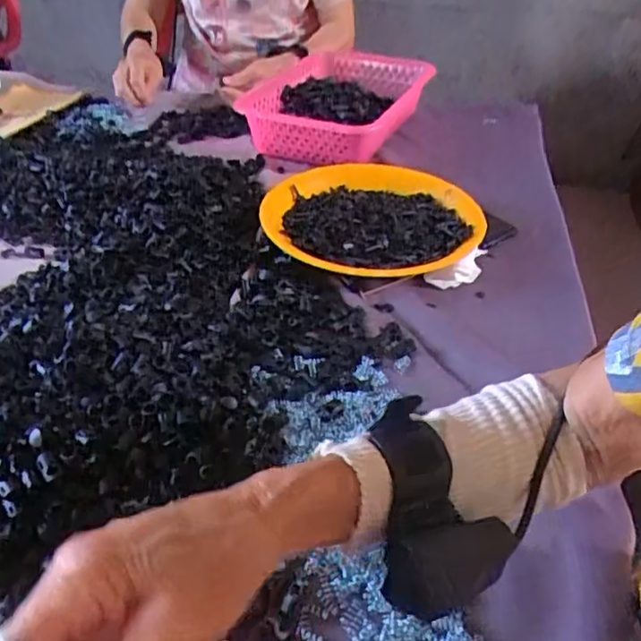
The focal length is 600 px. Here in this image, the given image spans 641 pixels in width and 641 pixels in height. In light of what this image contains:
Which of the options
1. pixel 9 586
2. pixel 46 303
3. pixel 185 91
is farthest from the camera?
pixel 185 91

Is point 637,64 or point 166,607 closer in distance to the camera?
point 166,607

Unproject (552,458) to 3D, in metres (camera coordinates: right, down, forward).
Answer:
(0.129, 0.077, 0.332)

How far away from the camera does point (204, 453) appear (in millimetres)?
416

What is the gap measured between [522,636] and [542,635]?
0.012 metres

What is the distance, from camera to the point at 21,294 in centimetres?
58.7

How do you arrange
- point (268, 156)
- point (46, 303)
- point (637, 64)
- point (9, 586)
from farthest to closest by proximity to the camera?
point (637, 64) > point (268, 156) > point (46, 303) > point (9, 586)

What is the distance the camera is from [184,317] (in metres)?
0.556

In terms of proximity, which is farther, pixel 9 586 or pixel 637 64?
pixel 637 64

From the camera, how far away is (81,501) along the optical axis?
0.385 m

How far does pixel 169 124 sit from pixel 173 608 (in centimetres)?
85.0

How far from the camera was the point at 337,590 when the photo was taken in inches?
14.71

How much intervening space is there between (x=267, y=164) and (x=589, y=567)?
633mm

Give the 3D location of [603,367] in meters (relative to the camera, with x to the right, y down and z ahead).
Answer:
(0.151, 0.025, 0.319)

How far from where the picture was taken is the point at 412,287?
1.976ft

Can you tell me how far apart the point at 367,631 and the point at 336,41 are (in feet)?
3.679

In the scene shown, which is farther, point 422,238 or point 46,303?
point 422,238

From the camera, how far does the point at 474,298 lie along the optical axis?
1.988 feet

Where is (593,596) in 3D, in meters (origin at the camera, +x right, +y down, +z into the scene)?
(0.168, 0.170, 0.370)

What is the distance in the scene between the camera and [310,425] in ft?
1.535

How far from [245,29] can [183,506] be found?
1.103m

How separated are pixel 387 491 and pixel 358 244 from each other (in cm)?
39.1

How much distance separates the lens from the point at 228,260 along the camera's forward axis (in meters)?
0.635
